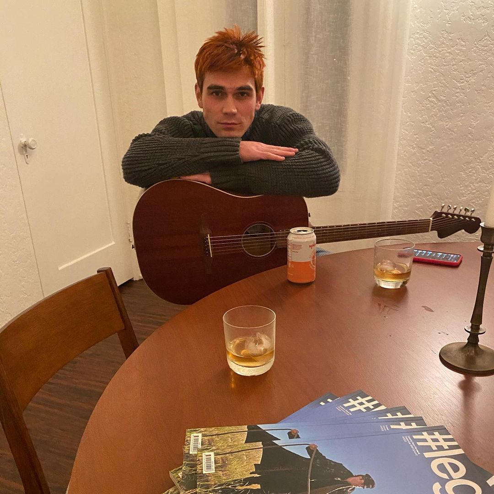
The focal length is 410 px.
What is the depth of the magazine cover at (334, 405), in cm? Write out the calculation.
Endpoints: (282, 419), (385, 408)
Actual span ≈ 14.0 cm
Span in the image = sqrt((385 - 282)^2 + (419 - 408)^2) = 104 px
Depth = focal length * actual span / span in the image = 410 * 14.0 / 104 = 55.2 cm
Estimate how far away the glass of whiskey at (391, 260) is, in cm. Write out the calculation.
Endpoints: (394, 238), (394, 289)
Actual span ≈ 12.0 cm
Span in the image = 289 - 238 = 51 px
Depth = focal length * actual span / span in the image = 410 * 12.0 / 51 = 96.5 cm
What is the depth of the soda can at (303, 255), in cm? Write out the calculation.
Endpoints: (301, 227), (301, 284)
Actual span ≈ 13.5 cm
Span in the image = 284 - 227 = 57 px
Depth = focal length * actual span / span in the image = 410 * 13.5 / 57 = 97.1 cm
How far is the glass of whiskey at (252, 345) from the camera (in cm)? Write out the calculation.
Endpoints: (249, 305), (249, 376)
Actual span ≈ 11.7 cm
Span in the image = 376 - 305 = 71 px
Depth = focal length * actual span / span in the image = 410 * 11.7 / 71 = 67.6 cm
